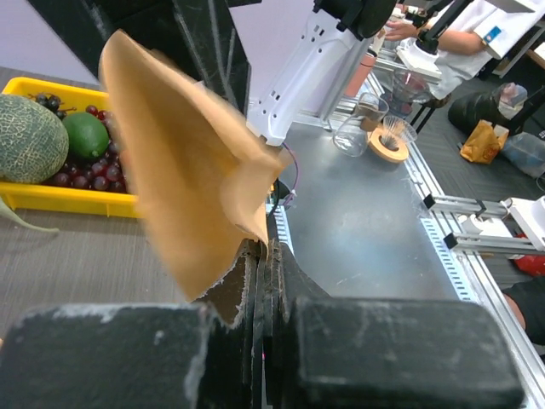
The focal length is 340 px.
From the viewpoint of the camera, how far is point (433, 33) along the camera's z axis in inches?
48.55

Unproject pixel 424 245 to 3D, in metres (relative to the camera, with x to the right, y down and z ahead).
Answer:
(0.323, 0.084, 0.710)

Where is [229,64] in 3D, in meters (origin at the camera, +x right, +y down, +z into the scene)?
(-0.024, -0.077, 0.180)

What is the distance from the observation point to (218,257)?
0.475ft

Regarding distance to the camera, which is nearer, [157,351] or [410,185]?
[157,351]

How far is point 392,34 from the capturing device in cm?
119.0

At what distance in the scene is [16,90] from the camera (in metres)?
0.547

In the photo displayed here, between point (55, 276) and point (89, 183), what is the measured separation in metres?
0.137

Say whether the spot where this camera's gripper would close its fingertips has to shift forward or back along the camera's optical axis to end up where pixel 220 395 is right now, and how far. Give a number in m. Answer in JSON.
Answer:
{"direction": "back", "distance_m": 0.108}

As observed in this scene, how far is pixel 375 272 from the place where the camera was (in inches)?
24.47

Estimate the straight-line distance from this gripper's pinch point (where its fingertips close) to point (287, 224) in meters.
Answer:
0.479

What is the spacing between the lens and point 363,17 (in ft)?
1.385

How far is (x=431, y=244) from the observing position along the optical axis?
72.0cm

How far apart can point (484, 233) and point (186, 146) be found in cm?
86.6

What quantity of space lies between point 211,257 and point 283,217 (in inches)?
19.35

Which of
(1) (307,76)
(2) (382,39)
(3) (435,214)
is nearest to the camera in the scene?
(1) (307,76)

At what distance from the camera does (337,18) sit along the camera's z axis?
0.438 m

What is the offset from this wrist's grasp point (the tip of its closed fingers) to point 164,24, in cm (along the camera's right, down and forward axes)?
(-5.1, -10.9, 1.6)

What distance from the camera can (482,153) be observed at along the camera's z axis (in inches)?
110.66

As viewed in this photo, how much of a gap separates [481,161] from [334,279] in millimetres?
2883

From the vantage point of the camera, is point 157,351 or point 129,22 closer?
point 157,351

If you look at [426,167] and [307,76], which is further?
[426,167]

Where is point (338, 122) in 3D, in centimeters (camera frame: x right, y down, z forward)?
(17.9, -23.1, 91.9)

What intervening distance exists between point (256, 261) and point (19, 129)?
0.431 meters

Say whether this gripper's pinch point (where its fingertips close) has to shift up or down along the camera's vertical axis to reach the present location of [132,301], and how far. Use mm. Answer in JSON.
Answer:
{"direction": "down", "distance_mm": 111}

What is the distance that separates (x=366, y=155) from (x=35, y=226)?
28.13 inches

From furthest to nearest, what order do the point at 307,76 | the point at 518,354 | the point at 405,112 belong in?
the point at 405,112 → the point at 518,354 → the point at 307,76
